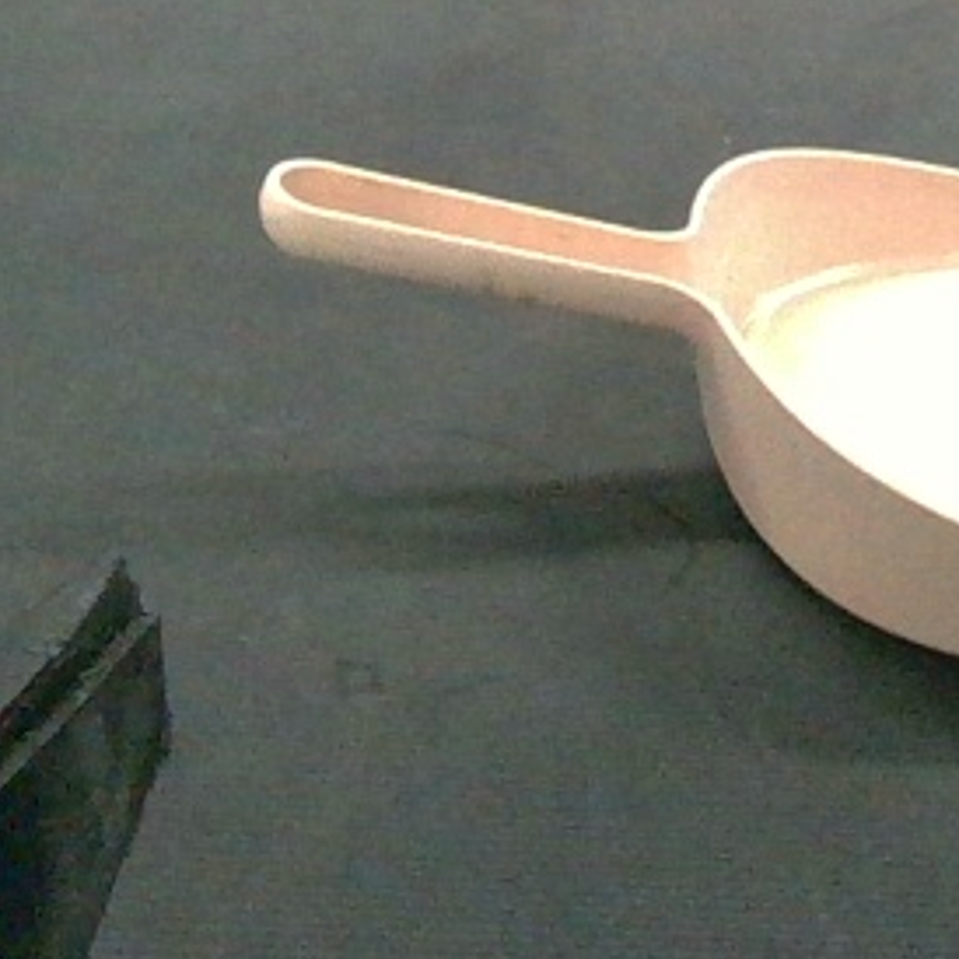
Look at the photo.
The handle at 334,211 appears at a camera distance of 36.3 centimeters.
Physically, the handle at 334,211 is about 11.8 centimeters in length.
